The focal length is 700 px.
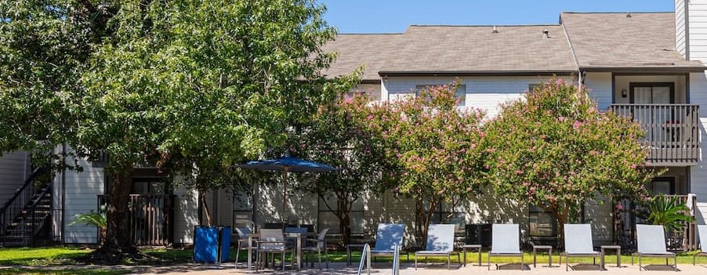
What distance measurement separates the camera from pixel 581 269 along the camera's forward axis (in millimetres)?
15564

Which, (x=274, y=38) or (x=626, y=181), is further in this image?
(x=626, y=181)

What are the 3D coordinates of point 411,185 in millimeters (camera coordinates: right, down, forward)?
(1587, 1286, 18803)

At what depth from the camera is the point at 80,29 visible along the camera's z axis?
51.5 ft

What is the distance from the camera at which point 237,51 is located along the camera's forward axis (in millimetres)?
13999

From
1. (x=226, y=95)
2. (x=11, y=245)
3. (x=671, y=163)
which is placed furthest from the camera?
(x=11, y=245)

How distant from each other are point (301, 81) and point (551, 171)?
6.71 metres

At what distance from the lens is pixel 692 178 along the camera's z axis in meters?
20.3

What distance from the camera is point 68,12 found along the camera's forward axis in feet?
52.2

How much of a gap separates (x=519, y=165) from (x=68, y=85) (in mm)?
10322

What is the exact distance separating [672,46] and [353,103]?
11.0m

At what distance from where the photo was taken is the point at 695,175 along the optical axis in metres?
20.3

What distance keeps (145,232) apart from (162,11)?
37.4 feet

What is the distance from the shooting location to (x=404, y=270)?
1547 cm

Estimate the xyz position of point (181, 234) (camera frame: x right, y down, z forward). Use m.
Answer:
(-5.51, 3.22, 24.39)

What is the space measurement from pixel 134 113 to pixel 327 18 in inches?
179

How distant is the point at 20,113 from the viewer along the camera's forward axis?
14127 millimetres

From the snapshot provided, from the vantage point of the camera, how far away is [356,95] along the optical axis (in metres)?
20.4

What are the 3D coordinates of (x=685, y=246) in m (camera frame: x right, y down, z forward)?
(9.51, 3.14, 18.85)

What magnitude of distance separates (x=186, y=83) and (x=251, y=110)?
3.95ft

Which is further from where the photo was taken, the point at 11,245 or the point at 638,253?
the point at 11,245

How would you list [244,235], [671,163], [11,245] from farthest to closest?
1. [11,245]
2. [671,163]
3. [244,235]

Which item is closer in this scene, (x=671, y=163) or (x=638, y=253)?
(x=638, y=253)
